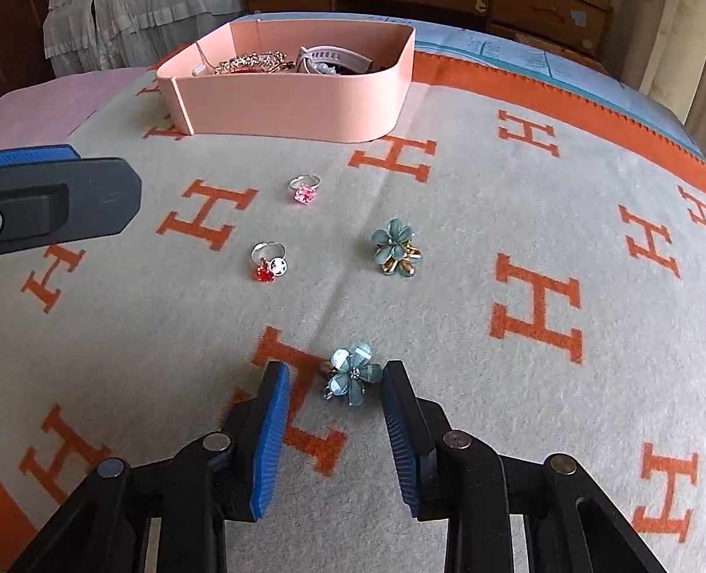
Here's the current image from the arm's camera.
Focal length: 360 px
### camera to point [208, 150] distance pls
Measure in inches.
8.4 in.

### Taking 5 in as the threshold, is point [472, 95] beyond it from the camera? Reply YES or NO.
YES.

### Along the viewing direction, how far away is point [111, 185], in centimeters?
6.8 cm.

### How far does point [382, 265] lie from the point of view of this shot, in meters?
0.154 m.

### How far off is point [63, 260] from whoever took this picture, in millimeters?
168 mm.

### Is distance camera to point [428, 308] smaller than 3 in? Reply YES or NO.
NO.

